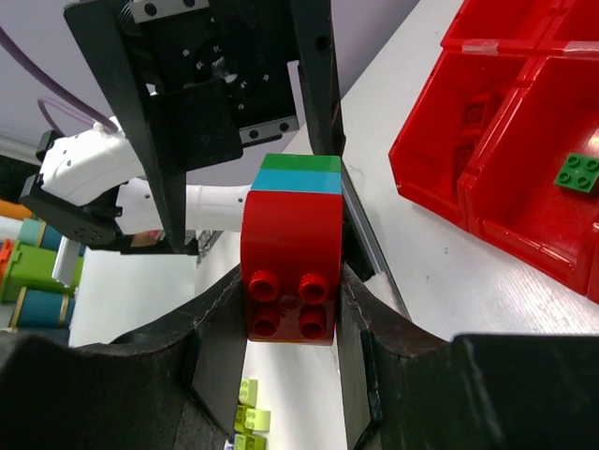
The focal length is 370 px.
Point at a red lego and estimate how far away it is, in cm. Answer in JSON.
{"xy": [290, 229], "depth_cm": 11.8}
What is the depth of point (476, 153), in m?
0.355
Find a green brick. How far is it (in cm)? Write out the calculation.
Location: (578, 173)
Edges: (573, 189), (584, 155)
Apparent span = √((584 - 573)² + (189 - 155)²) = 36 px
Actual span ≈ 3.2 cm
Depth = focal length × actual span / apparent span = 370 × 3.2 / 36 = 32.9 cm
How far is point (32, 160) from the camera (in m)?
0.652
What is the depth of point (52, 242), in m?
2.365
